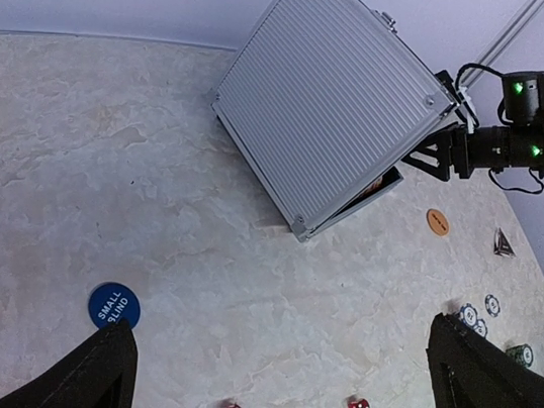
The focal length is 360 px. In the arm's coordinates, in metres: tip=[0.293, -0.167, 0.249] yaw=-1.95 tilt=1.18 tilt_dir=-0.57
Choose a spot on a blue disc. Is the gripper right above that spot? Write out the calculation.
Blue disc: pixel (114, 302)
Going straight down, the gripper lands at: (164, 383)
Error right in the image: about -0.054 m
Error up in the image: about 0.067 m
Image right, in the arm's axes = (cos(yaw), sin(yaw)) = (cos(-1.95), sin(-1.95)) = (-0.370, -0.929)
Image up, in the arm's axes = (-sin(yaw), cos(yaw)) = (0.929, -0.370)
Move = error right * image right + error up * image up = -0.054 * (-0.370, -0.929) + 0.067 * (0.929, -0.370) = (0.082, 0.025) m
Target = tip + move = (0.293, -0.167) + (0.082, 0.025) = (0.375, -0.142) m
Length of the move = sqrt(0.082^2 + 0.025^2) = 0.086 m
Lined up (within 0.02 m)? 0.086 >= 0.02, so no
